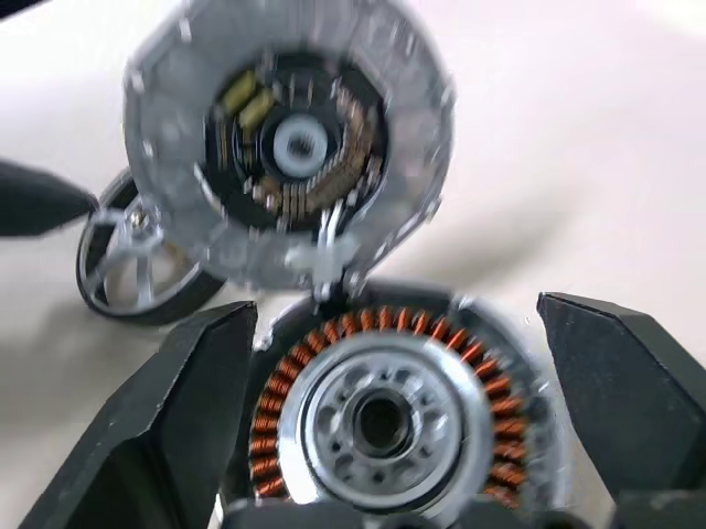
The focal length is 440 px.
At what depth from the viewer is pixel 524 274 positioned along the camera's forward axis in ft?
0.56

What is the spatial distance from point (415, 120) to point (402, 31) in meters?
0.03

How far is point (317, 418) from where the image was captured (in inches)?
5.12

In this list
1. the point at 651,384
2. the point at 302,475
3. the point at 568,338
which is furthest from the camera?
the point at 302,475

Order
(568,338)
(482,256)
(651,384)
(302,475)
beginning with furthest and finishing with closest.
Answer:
(482,256)
(302,475)
(568,338)
(651,384)

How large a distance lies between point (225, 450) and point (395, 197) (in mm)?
90

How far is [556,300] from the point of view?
98mm

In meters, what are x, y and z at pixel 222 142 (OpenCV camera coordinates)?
(-0.036, -0.035, 0.124)

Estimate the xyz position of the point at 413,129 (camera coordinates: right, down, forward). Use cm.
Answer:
(2.0, -4.1, 13.2)

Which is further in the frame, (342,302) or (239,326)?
(342,302)

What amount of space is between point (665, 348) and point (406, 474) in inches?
2.91

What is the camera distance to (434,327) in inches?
5.62

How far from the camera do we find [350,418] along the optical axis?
0.13 metres

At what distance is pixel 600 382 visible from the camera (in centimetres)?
8.0

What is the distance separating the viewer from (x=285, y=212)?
0.446 ft

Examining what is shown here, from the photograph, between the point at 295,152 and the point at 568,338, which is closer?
the point at 568,338

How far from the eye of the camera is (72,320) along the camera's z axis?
0.643 feet

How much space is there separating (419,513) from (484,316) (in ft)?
0.20

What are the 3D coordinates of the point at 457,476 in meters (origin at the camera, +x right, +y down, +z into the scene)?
(0.029, 0.057, 0.116)

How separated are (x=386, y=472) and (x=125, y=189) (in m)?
0.17

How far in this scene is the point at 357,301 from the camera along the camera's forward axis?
150mm

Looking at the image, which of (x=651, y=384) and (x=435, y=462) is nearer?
(x=651, y=384)

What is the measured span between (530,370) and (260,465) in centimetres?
8.3
